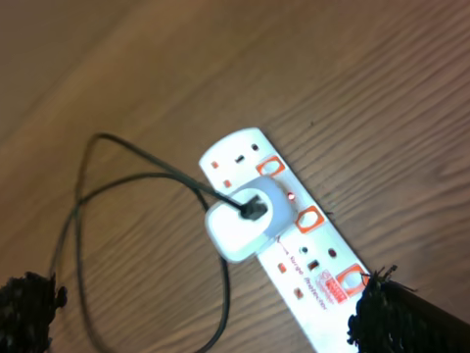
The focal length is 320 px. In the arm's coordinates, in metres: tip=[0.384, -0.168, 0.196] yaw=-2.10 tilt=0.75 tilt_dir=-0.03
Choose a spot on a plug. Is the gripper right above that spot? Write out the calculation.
Plug: pixel (246, 229)
Where the gripper would land: (299, 261)
Gap right in the picture ≈ -0.034 m
Gap up in the picture ≈ 0.024 m
Picture right, in the arm's axes = (cos(yaw), sin(yaw)) = (cos(-2.10), sin(-2.10)) = (-0.505, -0.863)
Picture up, in the arm's axes = (-sin(yaw), cos(yaw)) = (0.863, -0.505)
Move = gap right × picture right + gap up × picture up = -0.034 × (-0.505, -0.863) + 0.024 × (0.863, -0.505) = (0.038, 0.017) m
New position = tip + move = (0.384, -0.168) + (0.038, 0.017) = (0.422, -0.151) m
Length of the move = √(0.038² + 0.017²) = 0.042 m
Lined up (within 0.02 m)? 0.042 ≥ 0.02, so no
